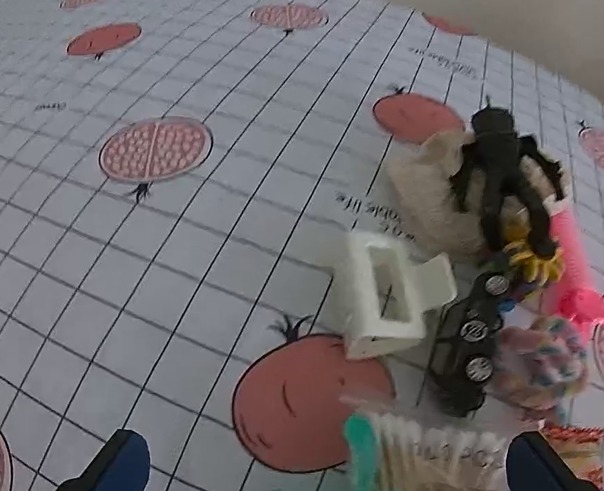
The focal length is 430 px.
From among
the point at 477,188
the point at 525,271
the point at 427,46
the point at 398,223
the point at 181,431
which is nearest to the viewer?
the point at 181,431

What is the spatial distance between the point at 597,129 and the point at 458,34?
0.171m

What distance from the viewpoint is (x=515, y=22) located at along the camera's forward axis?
1.400 feet

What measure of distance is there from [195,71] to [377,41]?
0.539ft

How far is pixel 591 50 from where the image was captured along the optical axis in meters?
0.400

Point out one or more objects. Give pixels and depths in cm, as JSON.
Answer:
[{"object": "cream scrunchie", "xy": [438, 191], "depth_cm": 21.5}, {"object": "black toy car", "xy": [469, 347], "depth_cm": 16.0}]

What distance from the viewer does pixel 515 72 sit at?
0.362 m

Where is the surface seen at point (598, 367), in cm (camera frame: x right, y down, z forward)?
(16.9, 6.4, 19.2)

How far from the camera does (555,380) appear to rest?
0.161 m

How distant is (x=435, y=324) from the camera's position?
196 mm

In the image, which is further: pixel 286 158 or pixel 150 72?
pixel 150 72

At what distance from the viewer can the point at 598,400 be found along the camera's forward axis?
0.180m

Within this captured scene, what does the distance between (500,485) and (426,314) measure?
0.091 metres

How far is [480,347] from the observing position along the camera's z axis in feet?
0.521

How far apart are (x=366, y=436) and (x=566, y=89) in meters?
0.422

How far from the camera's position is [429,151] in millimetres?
244

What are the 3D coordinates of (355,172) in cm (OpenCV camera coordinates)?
(3.1, -4.3, 24.8)

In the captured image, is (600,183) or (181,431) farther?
(600,183)
